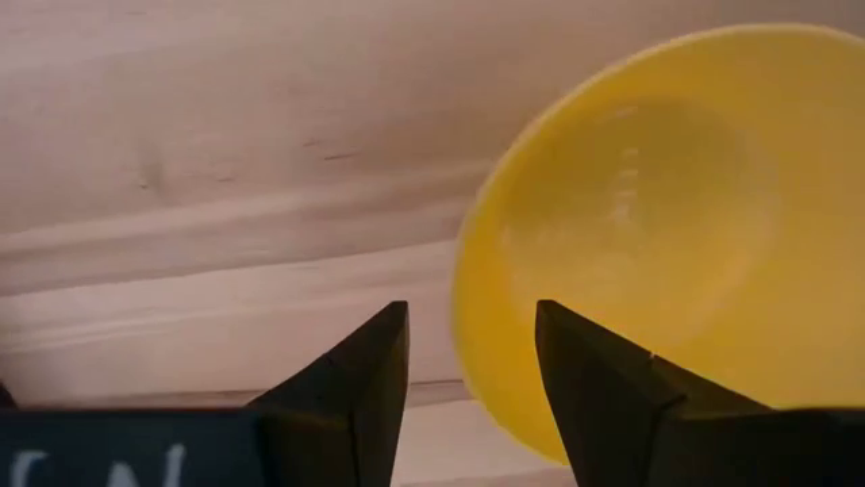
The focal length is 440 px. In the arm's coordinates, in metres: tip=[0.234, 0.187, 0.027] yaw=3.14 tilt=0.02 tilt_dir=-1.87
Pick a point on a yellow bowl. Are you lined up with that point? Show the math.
Yellow bowl: at (668, 214)
Going straight down, the gripper lands at: (471, 294)
Offset right in the image ≈ 0.067 m
Offset up in the image ≈ 0.017 m
Image right, in the arm's axes = (cos(yaw), sin(yaw)) = (cos(3.14), sin(3.14)) = (-1.000, 0.002)
Image up, in the arm's axes = (-sin(yaw), cos(yaw)) = (-0.002, -1.000)
Move = offset right × image right + offset up × image up = 0.067 × (-1.000, 0.002) + 0.017 × (-0.002, -1.000) = (-0.067, -0.017) m
Target = tip + move = (0.234, 0.187) + (-0.067, -0.017) = (0.167, 0.170) m
Length of the move = √((-0.067)² + (-0.017)²) = 0.069 m
Lined up (within 0.02 m)? 0.069 ≥ 0.02, so no
